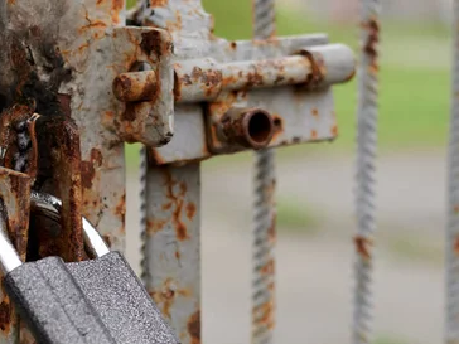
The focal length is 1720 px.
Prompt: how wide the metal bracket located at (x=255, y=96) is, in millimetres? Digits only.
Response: 51

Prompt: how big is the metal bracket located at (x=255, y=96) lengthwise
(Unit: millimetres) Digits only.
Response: 102

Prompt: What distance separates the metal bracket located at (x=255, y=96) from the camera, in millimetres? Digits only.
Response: 801

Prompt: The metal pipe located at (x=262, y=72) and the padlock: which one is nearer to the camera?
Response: padlock

